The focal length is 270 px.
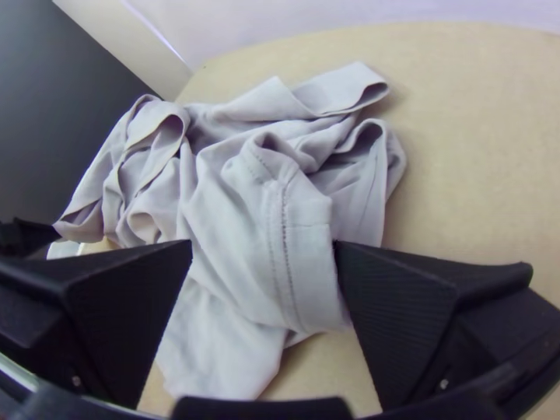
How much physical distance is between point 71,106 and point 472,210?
1.408m

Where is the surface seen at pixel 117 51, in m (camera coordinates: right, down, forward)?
(-0.758, -0.719, 0.910)

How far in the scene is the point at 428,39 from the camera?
19.0cm

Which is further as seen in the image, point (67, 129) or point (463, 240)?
point (67, 129)

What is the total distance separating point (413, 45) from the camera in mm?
198

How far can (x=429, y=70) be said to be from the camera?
0.583ft

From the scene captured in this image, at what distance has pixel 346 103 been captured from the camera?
17.9 centimetres

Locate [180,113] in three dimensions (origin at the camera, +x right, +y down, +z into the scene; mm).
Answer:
(-102, -98, 249)

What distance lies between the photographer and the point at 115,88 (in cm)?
103.1

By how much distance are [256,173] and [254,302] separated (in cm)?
6.2

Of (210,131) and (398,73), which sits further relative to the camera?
(210,131)

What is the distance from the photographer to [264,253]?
0.371ft

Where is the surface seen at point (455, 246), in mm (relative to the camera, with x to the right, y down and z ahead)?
(97, 23, 125)

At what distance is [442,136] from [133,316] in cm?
19.4

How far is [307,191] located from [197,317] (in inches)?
5.78

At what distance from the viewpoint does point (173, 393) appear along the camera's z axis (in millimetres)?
170

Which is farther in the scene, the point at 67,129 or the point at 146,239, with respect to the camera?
the point at 67,129

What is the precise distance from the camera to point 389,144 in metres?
0.155

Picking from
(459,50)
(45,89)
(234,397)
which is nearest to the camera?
(234,397)

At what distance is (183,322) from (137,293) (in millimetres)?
153

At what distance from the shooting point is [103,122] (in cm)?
104.3

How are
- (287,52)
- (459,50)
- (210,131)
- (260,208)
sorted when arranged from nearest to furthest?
1. (260,208)
2. (459,50)
3. (210,131)
4. (287,52)

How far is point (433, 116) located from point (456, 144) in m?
0.031
